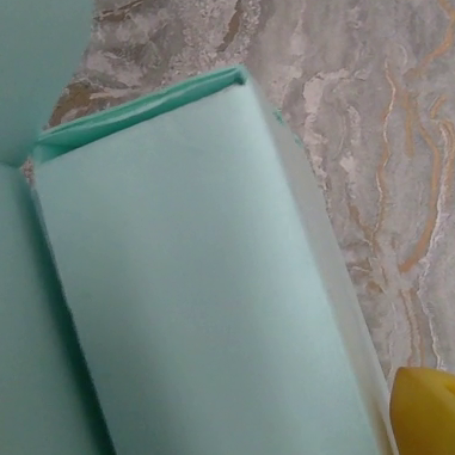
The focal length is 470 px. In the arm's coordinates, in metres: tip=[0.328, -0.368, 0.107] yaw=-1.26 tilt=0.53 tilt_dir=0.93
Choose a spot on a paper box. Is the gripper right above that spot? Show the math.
Paper box: pixel (137, 333)
Spot straight below the gripper: (217, 398)
Error right in the image: about -0.006 m
Error up in the image: about 0.018 m
Image right, in the arm's axes = (cos(yaw), sin(yaw)) = (cos(-1.26), sin(-1.26)) = (0.306, -0.952)
Image up, in the arm's axes = (-sin(yaw), cos(yaw)) = (0.952, 0.306)
Move = error right * image right + error up * image up = -0.006 * (0.306, -0.952) + 0.018 * (0.952, 0.306) = (0.015, 0.011) m
New position = tip + move = (0.328, -0.368) + (0.015, 0.011) = (0.343, -0.357) m
Distance to move = sqrt(0.015^2 + 0.011^2) = 0.019 m
Lined up (within 0.02 m)? 0.019 < 0.02, so yes
